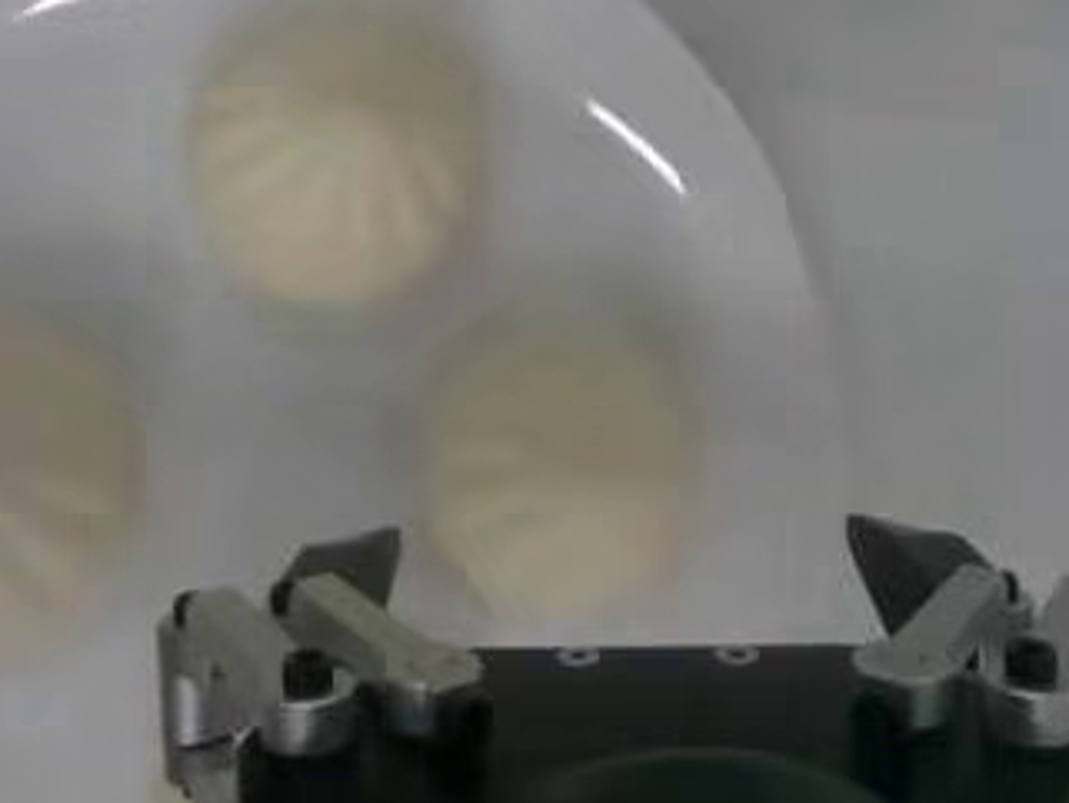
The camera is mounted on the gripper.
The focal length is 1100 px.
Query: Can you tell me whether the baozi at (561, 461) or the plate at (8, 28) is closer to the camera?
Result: The plate.
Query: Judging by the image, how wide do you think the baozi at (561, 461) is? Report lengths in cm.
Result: About 8.5 cm.
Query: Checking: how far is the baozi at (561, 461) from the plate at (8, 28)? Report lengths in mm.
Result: About 192 mm.
